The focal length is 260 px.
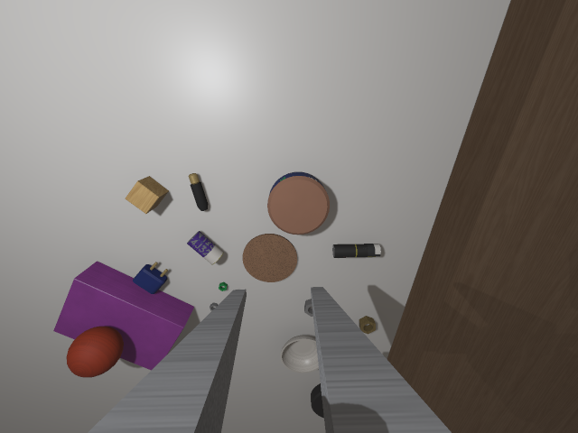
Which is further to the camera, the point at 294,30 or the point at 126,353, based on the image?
the point at 126,353

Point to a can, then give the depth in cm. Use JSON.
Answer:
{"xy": [298, 203], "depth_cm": 34.8}

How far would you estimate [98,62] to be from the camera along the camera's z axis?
31.8 centimetres

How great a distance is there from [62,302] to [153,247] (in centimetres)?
20.7

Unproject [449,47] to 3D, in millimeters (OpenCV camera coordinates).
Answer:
(193, -204, 313)

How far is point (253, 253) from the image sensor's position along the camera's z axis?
1.348ft

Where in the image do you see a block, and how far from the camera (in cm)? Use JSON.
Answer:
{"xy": [146, 194], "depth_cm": 34.5}

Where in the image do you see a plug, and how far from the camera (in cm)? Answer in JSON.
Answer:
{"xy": [198, 192], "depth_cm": 36.3}

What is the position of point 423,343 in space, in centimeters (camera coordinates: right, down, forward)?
(80.4, 76.0, 155.6)

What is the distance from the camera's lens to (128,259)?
0.419 m

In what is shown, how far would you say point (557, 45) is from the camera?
1.003 metres

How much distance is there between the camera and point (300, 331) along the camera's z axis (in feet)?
1.556

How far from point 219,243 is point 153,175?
0.444 feet

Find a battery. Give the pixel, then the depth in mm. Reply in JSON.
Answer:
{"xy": [356, 250], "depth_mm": 392}

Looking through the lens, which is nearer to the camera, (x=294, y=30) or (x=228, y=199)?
(x=294, y=30)

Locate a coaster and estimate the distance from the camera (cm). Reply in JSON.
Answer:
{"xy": [269, 257], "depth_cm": 41.3}

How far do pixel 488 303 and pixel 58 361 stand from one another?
1835 millimetres

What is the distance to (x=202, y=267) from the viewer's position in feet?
1.393

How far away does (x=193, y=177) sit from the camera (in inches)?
14.05

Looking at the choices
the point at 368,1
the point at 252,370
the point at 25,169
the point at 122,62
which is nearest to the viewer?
the point at 368,1

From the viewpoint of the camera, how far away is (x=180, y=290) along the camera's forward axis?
441 mm

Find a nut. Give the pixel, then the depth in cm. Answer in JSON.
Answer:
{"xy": [221, 288], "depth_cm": 43.5}

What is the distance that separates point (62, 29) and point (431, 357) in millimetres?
2041
